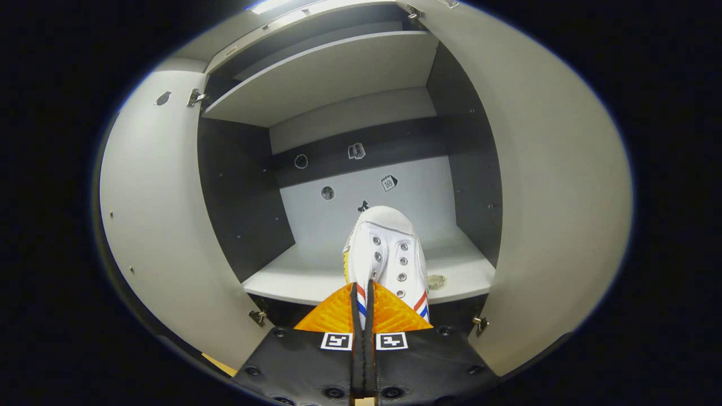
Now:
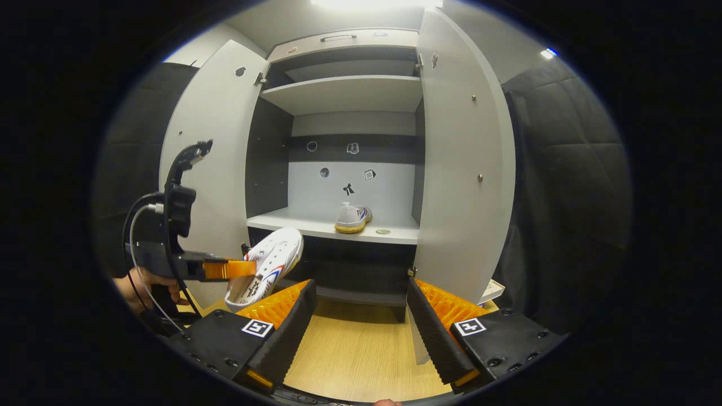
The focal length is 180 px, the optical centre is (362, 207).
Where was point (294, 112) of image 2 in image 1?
[266, 123]
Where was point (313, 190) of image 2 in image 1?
[321, 218]
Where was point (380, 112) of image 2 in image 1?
[378, 94]
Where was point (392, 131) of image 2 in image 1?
[404, 116]
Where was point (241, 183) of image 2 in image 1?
[216, 243]
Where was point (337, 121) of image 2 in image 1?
[323, 119]
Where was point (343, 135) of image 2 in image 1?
[336, 136]
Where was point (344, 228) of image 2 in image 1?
hidden
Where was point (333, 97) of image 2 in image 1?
[303, 87]
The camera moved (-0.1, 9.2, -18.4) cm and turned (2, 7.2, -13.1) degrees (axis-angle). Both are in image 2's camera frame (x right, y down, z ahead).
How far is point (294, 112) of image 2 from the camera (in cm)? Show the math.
In image 1: (266, 123)
Lens distortion: too large to triangulate
Estimated depth ≈ 57.4 cm
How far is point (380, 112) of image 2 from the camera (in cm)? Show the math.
In image 1: (378, 94)
Lens distortion: too large to triangulate
Estimated depth ≈ 58.3 cm
